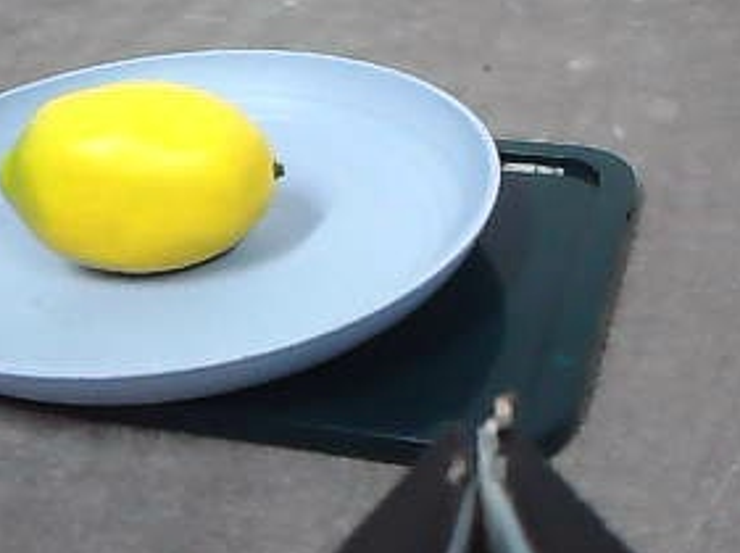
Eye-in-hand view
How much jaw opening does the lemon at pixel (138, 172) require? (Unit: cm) Around 5.6cm
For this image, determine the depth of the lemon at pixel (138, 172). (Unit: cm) Around 33.4cm
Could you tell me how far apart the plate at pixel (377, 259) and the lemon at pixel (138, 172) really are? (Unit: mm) Around 76mm
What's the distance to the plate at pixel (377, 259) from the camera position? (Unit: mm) Around 364mm
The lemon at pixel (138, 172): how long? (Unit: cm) Around 7.9cm
